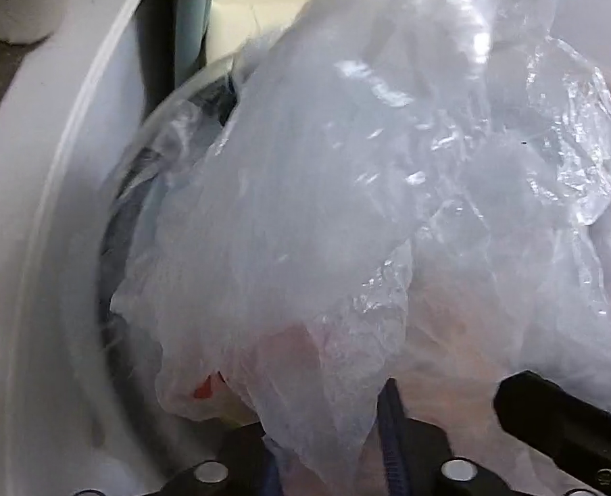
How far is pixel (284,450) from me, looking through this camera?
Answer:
9.0 centimeters
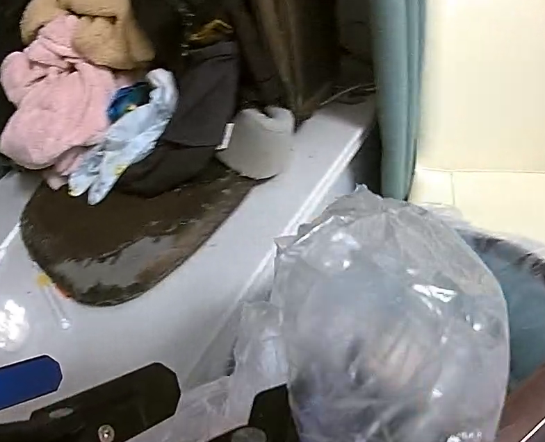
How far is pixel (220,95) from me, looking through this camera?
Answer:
48.1 centimeters
